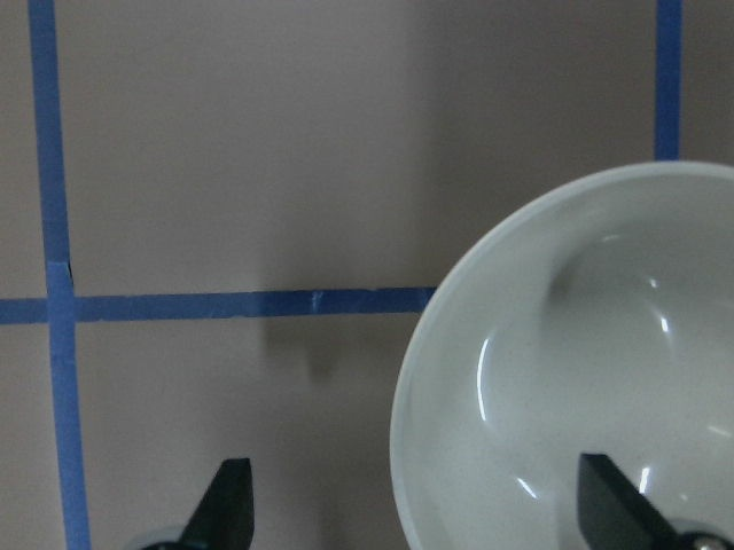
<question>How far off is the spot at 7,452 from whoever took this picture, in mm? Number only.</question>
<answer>207</answer>
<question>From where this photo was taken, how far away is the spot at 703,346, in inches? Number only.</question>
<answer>7.7</answer>
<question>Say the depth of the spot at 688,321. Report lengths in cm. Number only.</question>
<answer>19.6</answer>
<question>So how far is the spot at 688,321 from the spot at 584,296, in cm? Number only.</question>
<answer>3.9</answer>
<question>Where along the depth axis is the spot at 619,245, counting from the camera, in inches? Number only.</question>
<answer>7.4</answer>
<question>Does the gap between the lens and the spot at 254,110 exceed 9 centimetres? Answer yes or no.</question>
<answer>Yes</answer>
